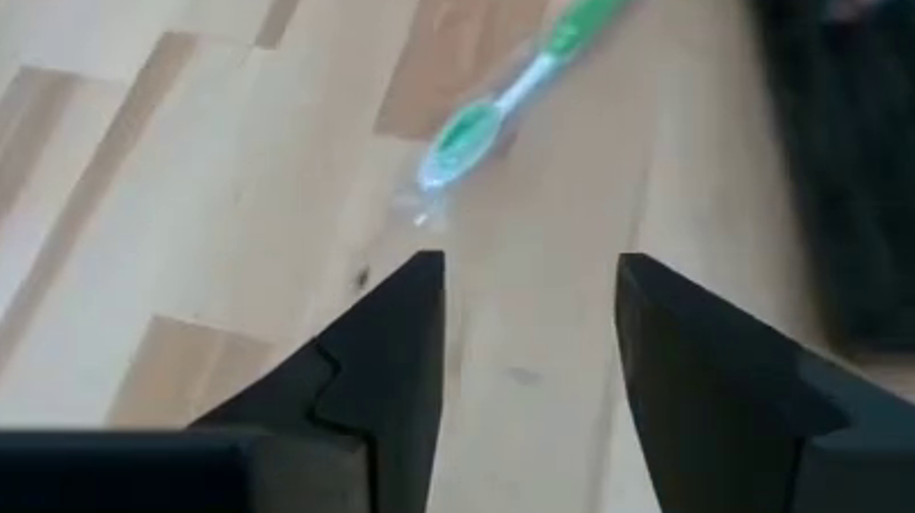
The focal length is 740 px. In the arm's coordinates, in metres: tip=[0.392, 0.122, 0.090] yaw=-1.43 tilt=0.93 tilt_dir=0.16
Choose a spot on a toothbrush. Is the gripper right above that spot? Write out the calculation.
Toothbrush: at (468, 137)
Spot straight below the gripper: (510, 438)
Error right in the picture ≈ -0.010 m
Error up in the picture ≈ 0.091 m
Picture right, in the arm's axes = (cos(yaw), sin(yaw)) = (cos(-1.43), sin(-1.43)) = (0.140, -0.990)
Picture up, in the arm's axes = (-sin(yaw), cos(yaw)) = (0.990, 0.140)
Move = error right × picture right + error up × picture up = -0.010 × (0.140, -0.990) + 0.091 × (0.990, 0.140) = (0.089, 0.023) m
New position = tip + move = (0.392, 0.122) + (0.089, 0.023) = (0.481, 0.145) m
Distance to move = √(0.089² + 0.023²) = 0.092 m
Lined up (within 0.02 m)? 0.092 ≥ 0.02, so no
